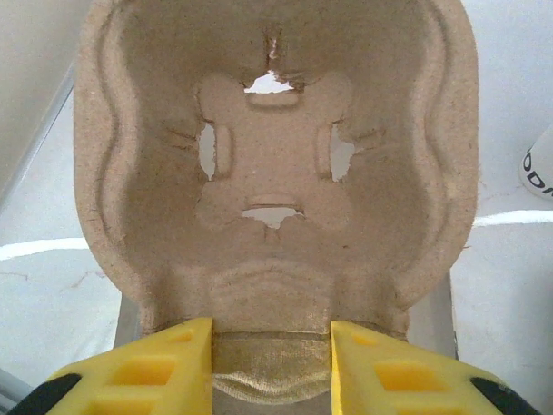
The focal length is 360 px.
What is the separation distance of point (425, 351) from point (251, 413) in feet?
0.16

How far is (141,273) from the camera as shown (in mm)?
88

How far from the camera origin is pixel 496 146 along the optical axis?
394 mm

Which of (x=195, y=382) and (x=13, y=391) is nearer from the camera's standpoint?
(x=195, y=382)

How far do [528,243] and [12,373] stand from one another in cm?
57.7

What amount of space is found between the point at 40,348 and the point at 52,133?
0.927 ft

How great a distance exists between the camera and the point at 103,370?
0.213 feet

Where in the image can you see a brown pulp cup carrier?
[271,166]

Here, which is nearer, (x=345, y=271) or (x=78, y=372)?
(x=78, y=372)

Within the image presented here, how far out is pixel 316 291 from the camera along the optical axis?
89 millimetres

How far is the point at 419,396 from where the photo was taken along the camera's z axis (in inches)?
2.35

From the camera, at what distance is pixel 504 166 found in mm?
386

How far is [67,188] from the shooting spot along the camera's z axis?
0.46 meters

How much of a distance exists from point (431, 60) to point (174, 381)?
91 mm

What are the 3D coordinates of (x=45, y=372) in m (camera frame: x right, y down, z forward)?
(-0.260, 0.186, 0.391)

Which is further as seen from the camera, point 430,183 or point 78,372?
point 430,183

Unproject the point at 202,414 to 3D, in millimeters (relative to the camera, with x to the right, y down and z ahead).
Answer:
(-16, 43, 73)

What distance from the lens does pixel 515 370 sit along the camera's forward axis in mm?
329
